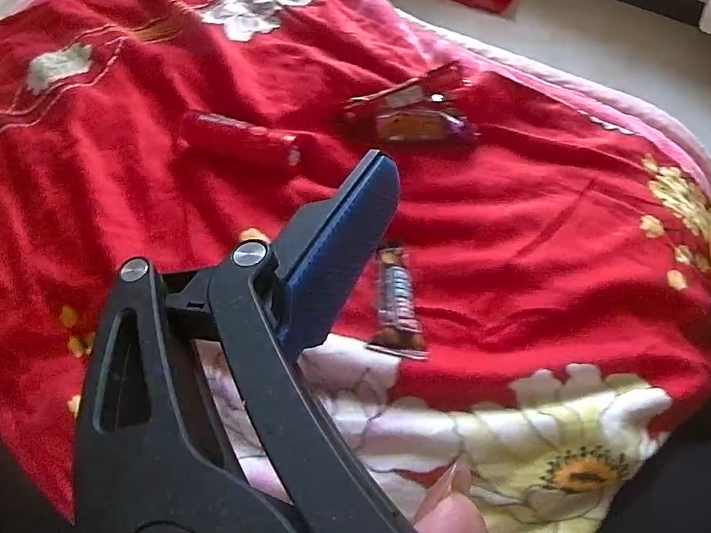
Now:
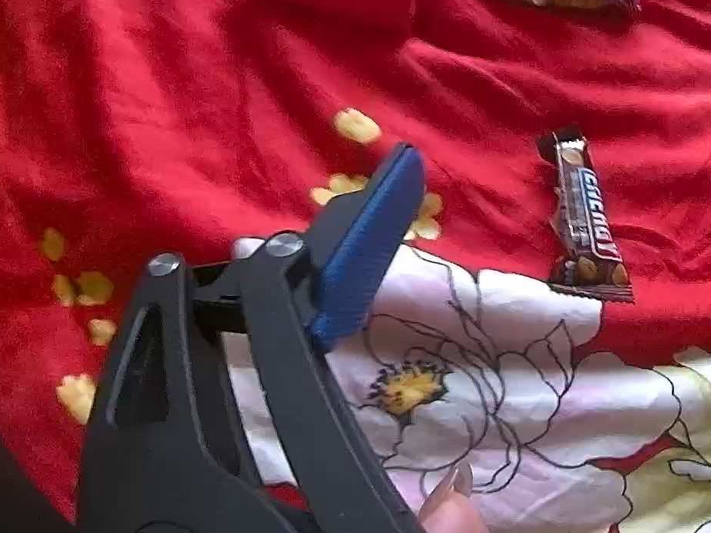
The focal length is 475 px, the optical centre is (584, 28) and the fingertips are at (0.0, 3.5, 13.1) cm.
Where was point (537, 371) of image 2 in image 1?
[361, 402]
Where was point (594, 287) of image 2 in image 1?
[399, 349]
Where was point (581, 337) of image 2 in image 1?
[387, 382]
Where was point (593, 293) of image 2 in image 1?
[396, 352]
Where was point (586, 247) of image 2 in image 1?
[390, 321]
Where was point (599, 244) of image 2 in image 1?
[400, 319]
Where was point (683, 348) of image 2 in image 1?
[481, 401]
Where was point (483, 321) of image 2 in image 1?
[318, 363]
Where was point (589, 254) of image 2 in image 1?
[391, 325]
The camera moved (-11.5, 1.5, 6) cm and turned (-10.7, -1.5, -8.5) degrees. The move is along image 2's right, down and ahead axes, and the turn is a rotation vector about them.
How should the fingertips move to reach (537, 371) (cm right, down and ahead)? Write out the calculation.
Same point in image 1: (361, 402)
Lens distortion: too large to triangulate
Depth by eye: about 13.3 cm
Right of the camera: about -1.6 cm
Down from the camera: about 12.0 cm
Offset = (right, down, depth) - fingertips = (-1.6, 12.0, 13.3) - (0.0, 3.5, 13.1) = (-1.6, 8.5, 0.2) cm
Would the fingertips close on that exact spot? no
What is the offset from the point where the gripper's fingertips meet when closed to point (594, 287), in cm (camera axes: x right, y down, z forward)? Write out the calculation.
Same point in image 1: (399, 349)
Lens distortion: too large to triangulate
Depth by eye: about 15.7 cm
Right of the camera: about 0.4 cm
Down from the camera: about 9.6 cm
Offset = (right, down, depth) - fingertips = (0.4, 9.6, 15.7) - (0.0, 3.5, 13.1) = (0.4, 6.1, 2.6) cm
Would the fingertips close on that exact spot? no
